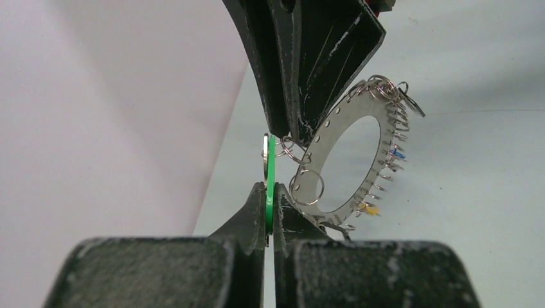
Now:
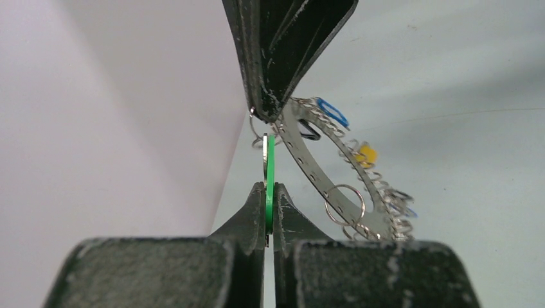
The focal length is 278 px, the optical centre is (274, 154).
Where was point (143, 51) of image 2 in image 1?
[127, 32]
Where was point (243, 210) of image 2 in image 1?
on the gripper
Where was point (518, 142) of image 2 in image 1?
[516, 143]
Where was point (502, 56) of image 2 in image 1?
[503, 55]
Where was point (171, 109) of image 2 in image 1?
[157, 96]
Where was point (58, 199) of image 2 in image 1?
[30, 189]
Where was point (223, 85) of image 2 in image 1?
[212, 73]
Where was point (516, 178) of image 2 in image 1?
[513, 180]
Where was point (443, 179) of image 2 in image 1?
[439, 178]
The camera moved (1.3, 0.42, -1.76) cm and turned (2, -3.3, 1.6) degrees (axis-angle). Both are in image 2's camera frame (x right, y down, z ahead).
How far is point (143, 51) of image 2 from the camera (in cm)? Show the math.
Same point in image 1: (127, 32)
Lens distortion: small
With the camera's turn undone = (127, 32) rotated by (-2, 3.3, -1.6) degrees = (146, 50)
Disparity in x = 146 - 143 = 3 px, too small to triangulate
Depth ≈ 58.9 cm
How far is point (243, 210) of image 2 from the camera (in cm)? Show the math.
Same point in image 1: it moves with the camera, so can't triangulate
Depth ≈ 10.4 cm
